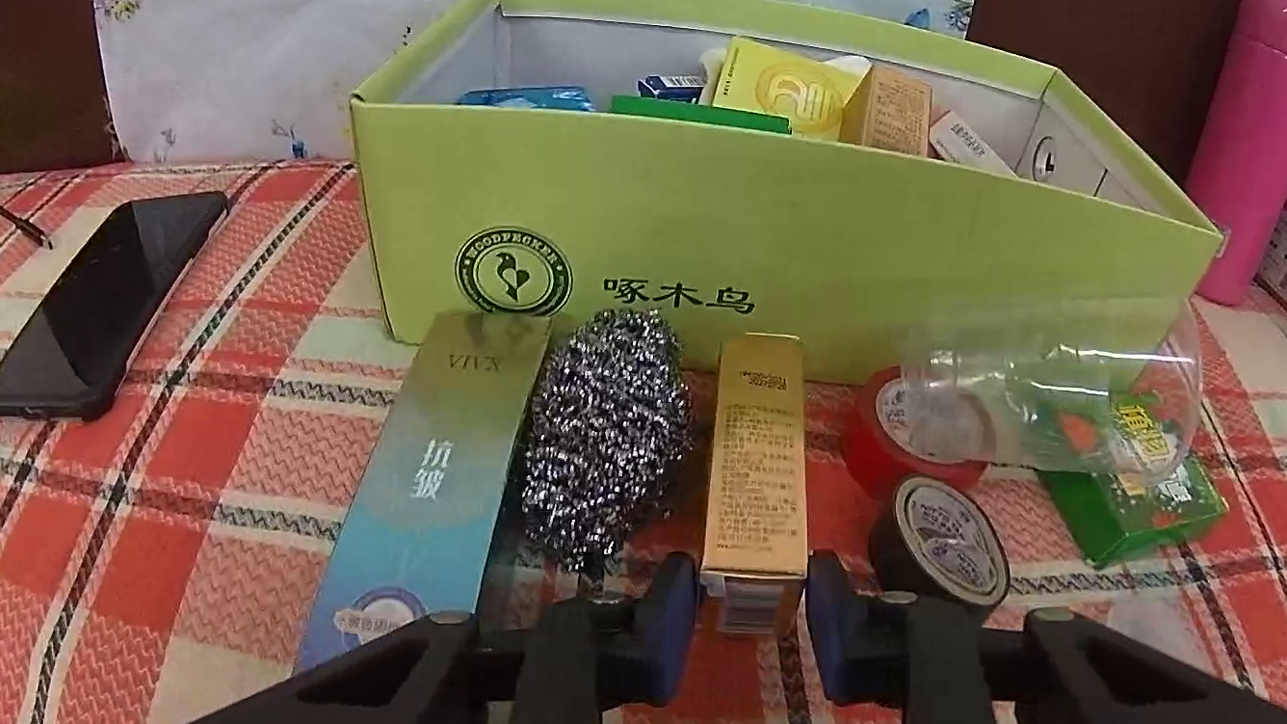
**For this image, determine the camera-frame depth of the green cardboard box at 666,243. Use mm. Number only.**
199

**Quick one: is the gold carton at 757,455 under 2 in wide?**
Yes

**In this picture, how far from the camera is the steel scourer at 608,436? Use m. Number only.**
0.167

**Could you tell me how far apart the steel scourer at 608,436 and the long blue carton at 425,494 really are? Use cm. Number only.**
4.7

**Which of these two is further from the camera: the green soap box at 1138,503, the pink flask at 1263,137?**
pink flask

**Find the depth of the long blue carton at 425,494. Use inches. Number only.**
6.1

